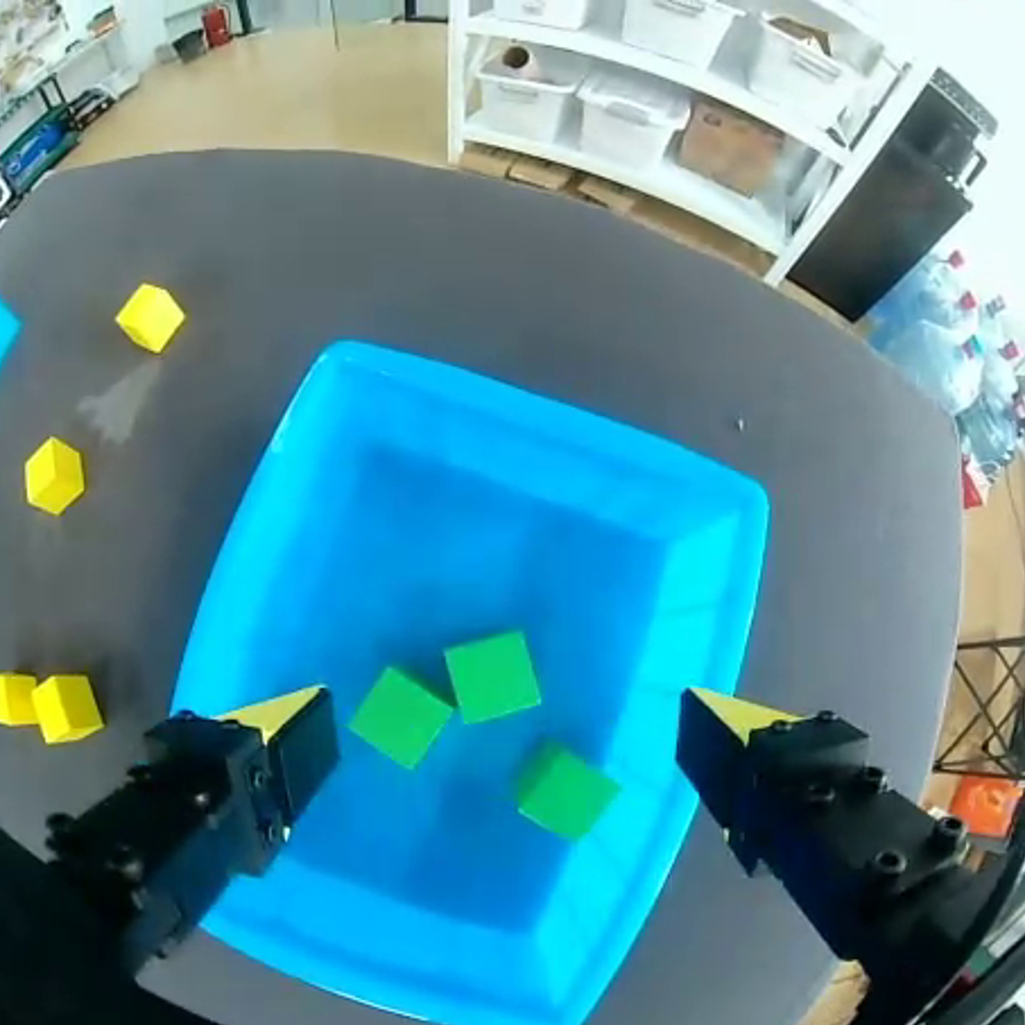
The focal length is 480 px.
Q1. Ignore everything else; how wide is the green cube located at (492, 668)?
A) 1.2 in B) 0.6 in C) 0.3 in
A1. A

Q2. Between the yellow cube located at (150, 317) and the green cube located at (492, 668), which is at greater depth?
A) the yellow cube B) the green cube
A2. A

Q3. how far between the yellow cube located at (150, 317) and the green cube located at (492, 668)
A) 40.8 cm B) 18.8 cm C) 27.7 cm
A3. C

